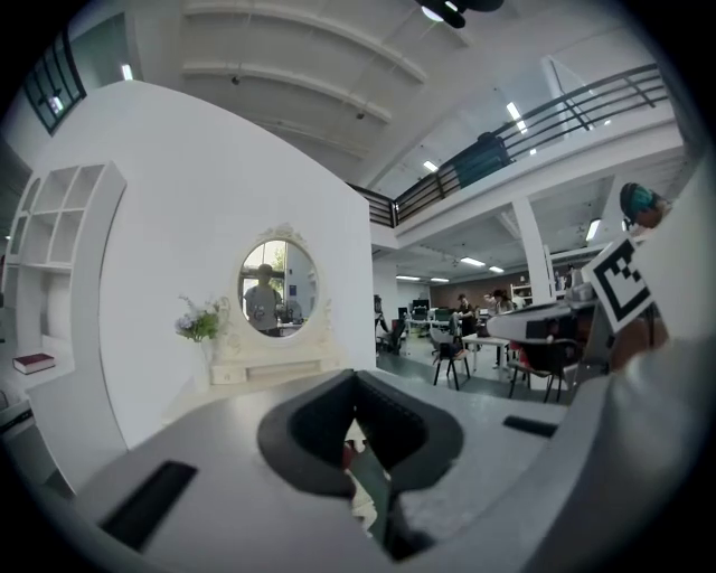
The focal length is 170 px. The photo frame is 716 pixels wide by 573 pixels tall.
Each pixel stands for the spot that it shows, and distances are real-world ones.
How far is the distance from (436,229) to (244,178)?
2733 millimetres

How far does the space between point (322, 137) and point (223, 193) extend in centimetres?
444.1

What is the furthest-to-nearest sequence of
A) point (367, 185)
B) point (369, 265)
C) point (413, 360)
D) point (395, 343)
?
point (367, 185) → point (395, 343) → point (413, 360) → point (369, 265)

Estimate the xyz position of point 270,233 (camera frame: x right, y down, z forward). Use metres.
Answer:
(-0.489, -0.298, 0.871)

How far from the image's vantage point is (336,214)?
3.742ft

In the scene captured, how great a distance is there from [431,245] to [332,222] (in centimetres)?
333.0

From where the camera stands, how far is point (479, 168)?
6.442 ft

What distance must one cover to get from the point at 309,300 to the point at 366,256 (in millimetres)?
542

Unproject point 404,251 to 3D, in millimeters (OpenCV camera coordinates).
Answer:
(1055, -772, 3621)

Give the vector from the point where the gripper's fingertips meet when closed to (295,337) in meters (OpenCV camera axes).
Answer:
(-0.346, 0.233, 0.776)

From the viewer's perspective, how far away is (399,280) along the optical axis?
5.028 meters

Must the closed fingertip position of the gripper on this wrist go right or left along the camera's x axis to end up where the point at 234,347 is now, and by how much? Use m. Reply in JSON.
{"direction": "left", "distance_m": 0.620}

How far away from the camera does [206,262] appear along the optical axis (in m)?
0.685

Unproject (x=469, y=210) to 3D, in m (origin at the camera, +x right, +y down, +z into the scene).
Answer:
(1.643, -1.099, 2.082)

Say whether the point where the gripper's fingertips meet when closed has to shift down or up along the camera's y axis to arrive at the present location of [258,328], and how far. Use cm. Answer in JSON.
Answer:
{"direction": "down", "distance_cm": 17.0}

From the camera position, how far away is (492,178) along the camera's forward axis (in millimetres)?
1668

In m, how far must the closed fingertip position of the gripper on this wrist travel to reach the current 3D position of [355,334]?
1.035

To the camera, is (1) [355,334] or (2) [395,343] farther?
(2) [395,343]

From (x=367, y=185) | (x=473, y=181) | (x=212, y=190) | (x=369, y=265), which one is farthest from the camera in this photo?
(x=367, y=185)

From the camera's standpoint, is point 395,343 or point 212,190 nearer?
point 212,190

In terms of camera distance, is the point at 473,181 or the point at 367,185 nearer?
the point at 473,181

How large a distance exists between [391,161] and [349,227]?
3615 mm

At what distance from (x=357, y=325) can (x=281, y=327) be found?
0.494 metres

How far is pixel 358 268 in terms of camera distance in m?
1.195

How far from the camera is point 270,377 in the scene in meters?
0.719

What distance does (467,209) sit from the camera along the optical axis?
6.919ft

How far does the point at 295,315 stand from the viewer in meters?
0.923
